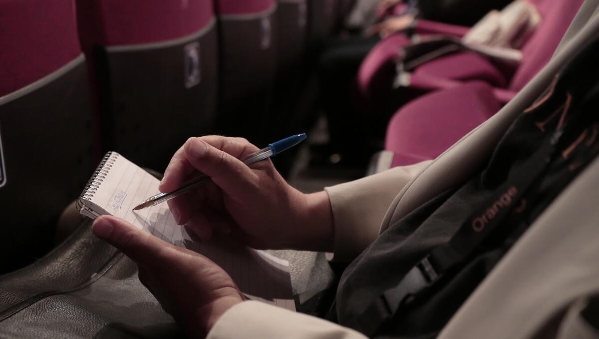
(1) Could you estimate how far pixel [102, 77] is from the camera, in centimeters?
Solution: 73.9 centimeters
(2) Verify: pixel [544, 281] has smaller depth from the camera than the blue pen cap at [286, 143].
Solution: yes
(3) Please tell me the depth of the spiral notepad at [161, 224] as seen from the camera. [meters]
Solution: 0.528 meters
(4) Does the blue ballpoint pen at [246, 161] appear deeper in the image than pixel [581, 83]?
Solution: yes
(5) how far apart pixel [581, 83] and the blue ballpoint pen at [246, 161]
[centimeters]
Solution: 22.7 centimeters
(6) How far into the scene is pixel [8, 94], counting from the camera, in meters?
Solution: 0.594 meters
